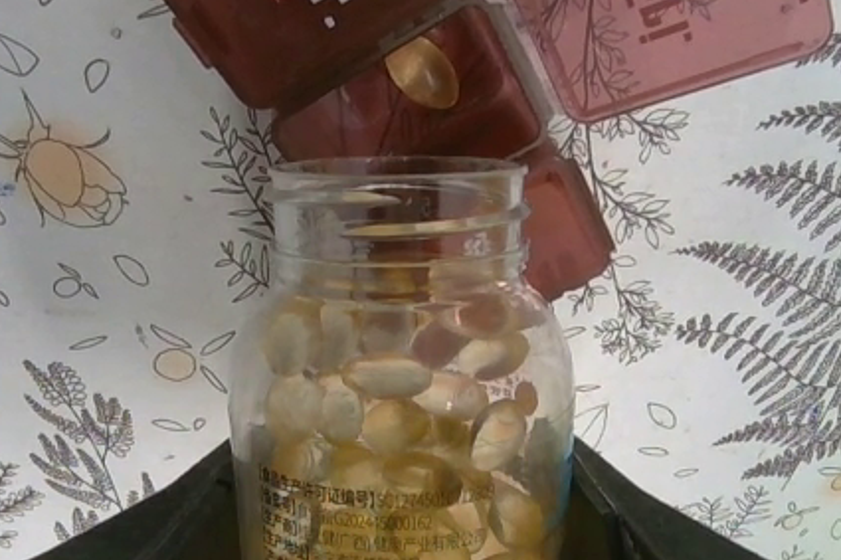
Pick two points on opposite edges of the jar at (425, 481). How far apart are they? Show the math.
Physical size ≈ 4.7 cm
Edges: (238, 481), (568, 481)
Size in pixels = 568 − 238 = 330 px
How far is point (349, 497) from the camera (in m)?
0.098
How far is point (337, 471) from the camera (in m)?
0.099
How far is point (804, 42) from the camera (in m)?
0.103
